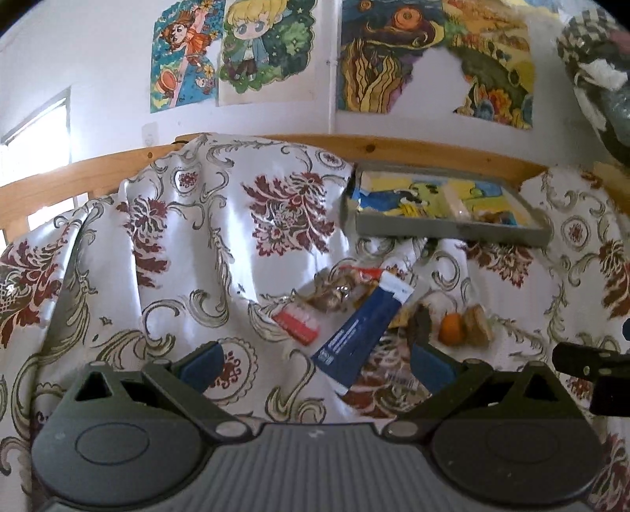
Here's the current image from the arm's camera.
| the surface at (x=427, y=255) camera range | 40.7cm |
| distance camera to the surface at (x=353, y=180) | 54.4cm |
| camera-nearest of the surface at (x=340, y=450) and the surface at (x=403, y=396) | the surface at (x=340, y=450) |
| farther of the surface at (x=317, y=173) and the surface at (x=464, y=382) | the surface at (x=317, y=173) |
